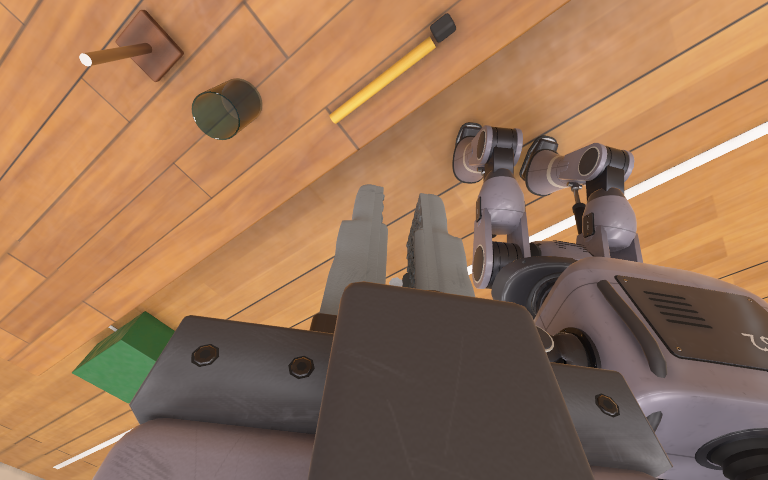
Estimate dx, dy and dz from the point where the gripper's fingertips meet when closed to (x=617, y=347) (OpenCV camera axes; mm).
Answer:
(282, 143, 276)

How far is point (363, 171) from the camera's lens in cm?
151.4

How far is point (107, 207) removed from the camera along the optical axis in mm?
800

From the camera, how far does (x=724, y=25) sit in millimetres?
1159

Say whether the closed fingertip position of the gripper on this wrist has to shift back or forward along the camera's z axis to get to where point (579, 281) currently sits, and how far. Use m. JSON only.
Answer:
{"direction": "forward", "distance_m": 0.375}

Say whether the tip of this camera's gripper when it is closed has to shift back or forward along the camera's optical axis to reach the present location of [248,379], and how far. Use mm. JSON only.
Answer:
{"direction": "back", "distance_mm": 95}

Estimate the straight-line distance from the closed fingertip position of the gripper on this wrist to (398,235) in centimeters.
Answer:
153.4

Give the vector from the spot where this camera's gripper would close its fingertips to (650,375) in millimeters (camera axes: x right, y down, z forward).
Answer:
(293, 162, 237)

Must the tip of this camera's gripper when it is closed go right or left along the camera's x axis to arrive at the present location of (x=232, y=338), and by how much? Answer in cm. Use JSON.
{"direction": "left", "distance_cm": 3.5}

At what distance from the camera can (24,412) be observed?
283.3cm

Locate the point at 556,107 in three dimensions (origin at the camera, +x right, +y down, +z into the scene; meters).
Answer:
(0.650, -0.499, 1.329)

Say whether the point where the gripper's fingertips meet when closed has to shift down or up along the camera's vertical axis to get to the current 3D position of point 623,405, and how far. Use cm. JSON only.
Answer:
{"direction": "down", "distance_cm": 4.4}

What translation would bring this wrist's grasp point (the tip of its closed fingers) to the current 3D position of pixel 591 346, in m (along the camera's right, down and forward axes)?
(0.263, 0.149, 0.299)

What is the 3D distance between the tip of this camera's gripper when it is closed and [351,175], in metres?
1.403

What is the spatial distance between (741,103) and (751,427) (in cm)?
144.7

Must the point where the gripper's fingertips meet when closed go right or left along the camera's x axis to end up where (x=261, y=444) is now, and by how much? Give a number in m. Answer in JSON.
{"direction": "left", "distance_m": 0.024}

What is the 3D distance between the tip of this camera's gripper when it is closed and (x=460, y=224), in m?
1.523

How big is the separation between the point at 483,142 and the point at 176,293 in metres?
1.852

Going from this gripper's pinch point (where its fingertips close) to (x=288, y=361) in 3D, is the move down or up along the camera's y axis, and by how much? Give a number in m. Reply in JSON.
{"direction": "down", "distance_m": 0.034}

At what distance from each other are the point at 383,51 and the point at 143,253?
74.2 cm
